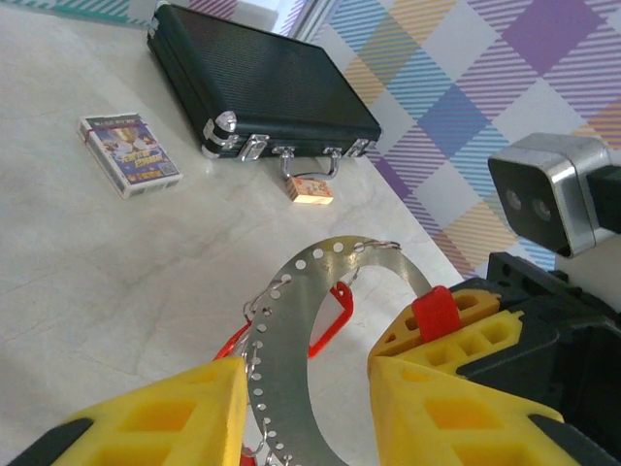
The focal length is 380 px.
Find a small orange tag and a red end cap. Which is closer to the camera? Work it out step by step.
Small orange tag: pixel (310, 189), depth: about 48.6 cm
Red end cap: pixel (436, 313), depth: about 15.5 cm
Depths: 15.5 < 48.6
Answer: red end cap
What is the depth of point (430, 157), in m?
0.67
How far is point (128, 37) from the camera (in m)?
0.48
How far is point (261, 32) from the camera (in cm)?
55.1
